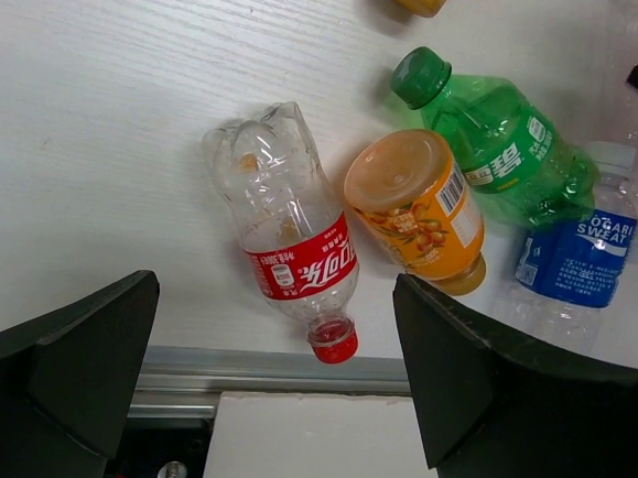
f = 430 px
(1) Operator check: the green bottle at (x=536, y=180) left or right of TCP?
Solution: right
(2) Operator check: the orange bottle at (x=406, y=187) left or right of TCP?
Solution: right
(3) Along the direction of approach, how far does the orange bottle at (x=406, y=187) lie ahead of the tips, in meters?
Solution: 0.084
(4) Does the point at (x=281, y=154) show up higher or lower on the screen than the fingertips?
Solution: higher
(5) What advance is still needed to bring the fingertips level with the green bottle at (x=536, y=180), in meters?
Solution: 0.113
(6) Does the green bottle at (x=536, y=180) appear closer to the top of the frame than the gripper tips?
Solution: yes
